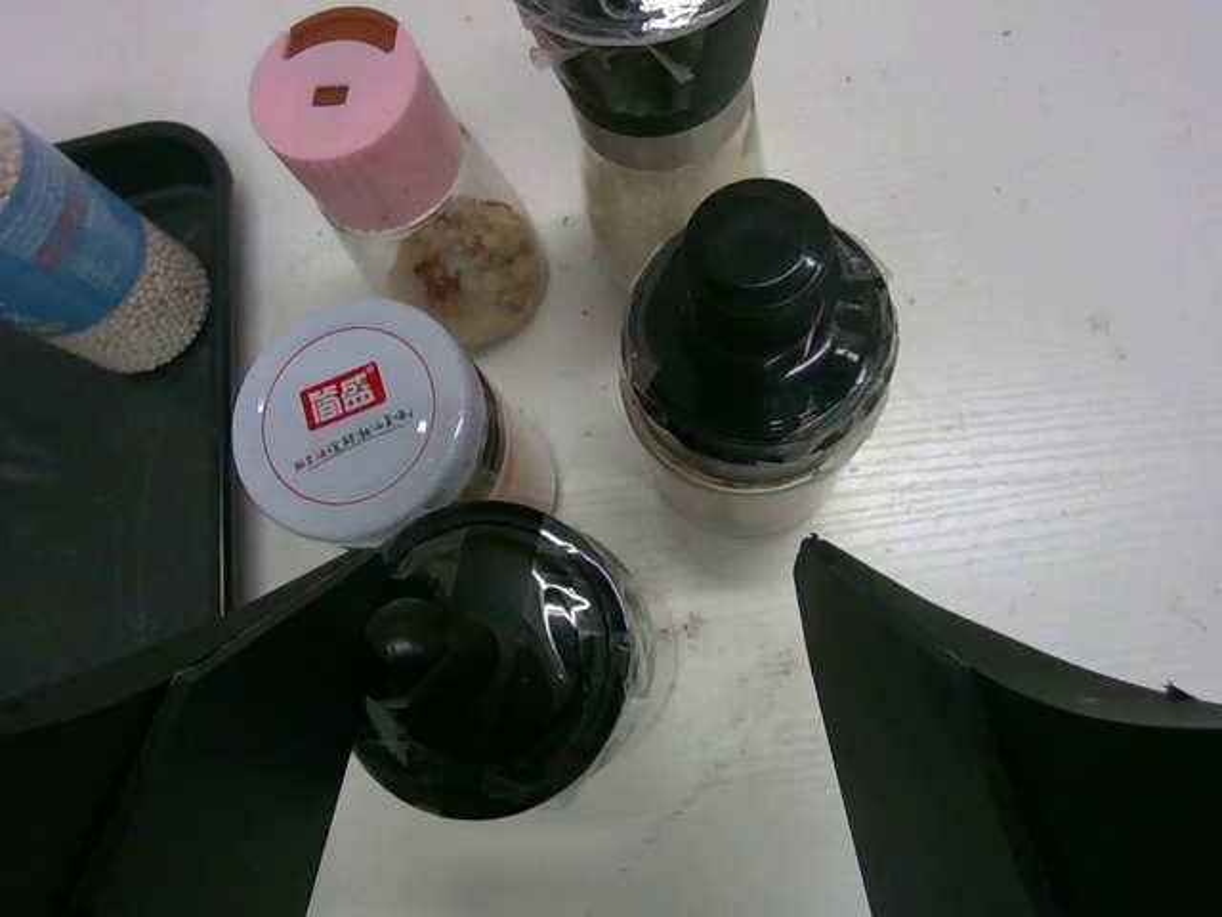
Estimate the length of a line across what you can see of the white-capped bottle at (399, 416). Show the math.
True size ≈ 6.5 cm
Edges: (234, 449), (498, 397)
Apparent size = sqrt((498 - 234)^2 + (449 - 397)^2) = 269 px
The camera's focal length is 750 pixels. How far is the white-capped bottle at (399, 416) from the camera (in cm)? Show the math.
Distance from the camera = focal length * true size / apparent size = 750 * 6.5 / 269 = 18.1 cm
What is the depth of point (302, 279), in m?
0.30
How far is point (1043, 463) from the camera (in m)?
0.24
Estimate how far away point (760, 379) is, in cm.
14.9
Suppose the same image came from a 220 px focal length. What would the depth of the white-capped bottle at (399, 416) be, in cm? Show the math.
Distance from the camera = focal length * true size / apparent size = 220 * 6.5 / 269 = 5.3 cm
